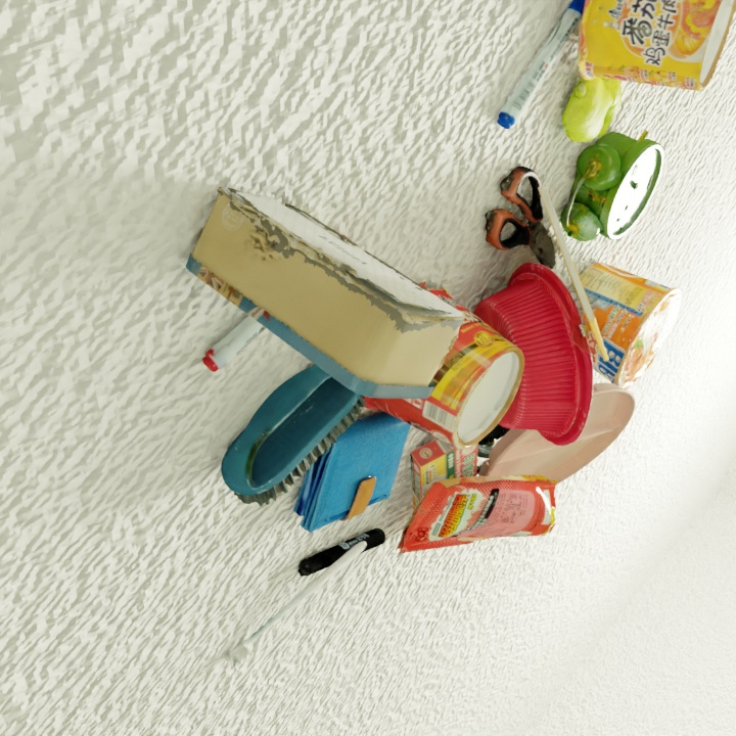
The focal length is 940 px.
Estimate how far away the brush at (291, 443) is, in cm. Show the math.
Edges: (338, 382), (230, 489)
True size across the line of sight ≈ 12.2 cm
Size in pixels = √((338 - 230)² + (489 - 382)²) = 152 px
Distance from the camera = focal length · true size / size in pixels = 940 · 12.2 / 152 = 75.4 cm
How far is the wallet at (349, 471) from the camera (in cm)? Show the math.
Edges: (403, 422), (304, 529)
True size across the line of sight ≈ 14.2 cm
Size in pixels = √((403 - 304)² + (529 - 422)²) = 146 px
Distance from the camera = focal length · true size / size in pixels = 940 · 14.2 / 146 = 91.4 cm
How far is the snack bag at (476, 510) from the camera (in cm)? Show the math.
Edges: (407, 525), (555, 506)
True size across the line of sight ≈ 17.8 cm
Size in pixels = √((555 - 407)² + (525 - 506)²) = 149 px
Distance from the camera = focal length · true size / size in pixels = 940 · 17.8 / 149 = 112.3 cm
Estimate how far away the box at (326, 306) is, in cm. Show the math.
Edges: (204, 223), (437, 372)
True size across the line of sight ≈ 17.3 cm
Size in pixels = √((437 - 204)² + (372 - 223)²) = 277 px
Distance from the camera = focal length · true size / size in pixels = 940 · 17.3 / 277 = 58.7 cm
